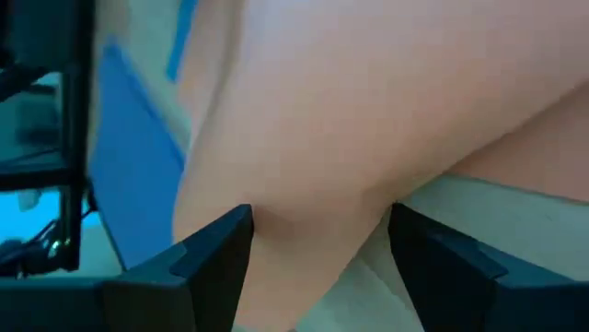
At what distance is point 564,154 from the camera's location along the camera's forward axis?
0.092m

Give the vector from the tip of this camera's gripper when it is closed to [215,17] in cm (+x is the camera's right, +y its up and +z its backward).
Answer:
(-6.5, 11.9, -9.2)

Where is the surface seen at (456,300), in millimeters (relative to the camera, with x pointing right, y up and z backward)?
(37, -31, -69)

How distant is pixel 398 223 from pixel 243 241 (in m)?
0.049

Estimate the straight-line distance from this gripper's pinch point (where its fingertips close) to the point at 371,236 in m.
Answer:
0.044

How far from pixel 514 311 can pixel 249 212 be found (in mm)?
74

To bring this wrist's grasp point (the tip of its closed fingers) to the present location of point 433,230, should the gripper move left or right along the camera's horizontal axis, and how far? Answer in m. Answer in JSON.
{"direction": "right", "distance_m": 0.027}

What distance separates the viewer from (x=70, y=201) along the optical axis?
20.96 inches

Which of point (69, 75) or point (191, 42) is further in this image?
point (69, 75)

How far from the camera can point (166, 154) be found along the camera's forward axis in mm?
283

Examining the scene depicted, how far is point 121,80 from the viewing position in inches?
13.31

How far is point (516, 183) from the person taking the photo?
0.330ft

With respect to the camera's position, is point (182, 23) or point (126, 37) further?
point (126, 37)

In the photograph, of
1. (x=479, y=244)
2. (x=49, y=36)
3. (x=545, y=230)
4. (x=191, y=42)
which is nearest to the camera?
(x=479, y=244)

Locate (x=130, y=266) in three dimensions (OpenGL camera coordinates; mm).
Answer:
(-227, -135, -406)

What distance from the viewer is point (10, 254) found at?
22.07 inches

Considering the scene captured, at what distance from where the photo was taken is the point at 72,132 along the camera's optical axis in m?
0.462

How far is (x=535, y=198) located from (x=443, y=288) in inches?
2.09

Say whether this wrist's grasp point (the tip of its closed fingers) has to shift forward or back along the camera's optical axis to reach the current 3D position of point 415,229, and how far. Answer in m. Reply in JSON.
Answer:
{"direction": "back", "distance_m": 0.024}

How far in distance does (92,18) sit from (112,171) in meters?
0.199

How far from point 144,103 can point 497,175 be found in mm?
306

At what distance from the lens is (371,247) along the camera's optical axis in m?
0.143

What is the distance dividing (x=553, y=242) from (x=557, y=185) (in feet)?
0.061

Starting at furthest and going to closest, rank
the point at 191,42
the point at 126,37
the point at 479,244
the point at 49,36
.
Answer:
the point at 49,36
the point at 126,37
the point at 191,42
the point at 479,244

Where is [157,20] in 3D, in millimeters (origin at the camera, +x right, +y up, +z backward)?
(-121, 128, -260)

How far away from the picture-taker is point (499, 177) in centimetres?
10.4
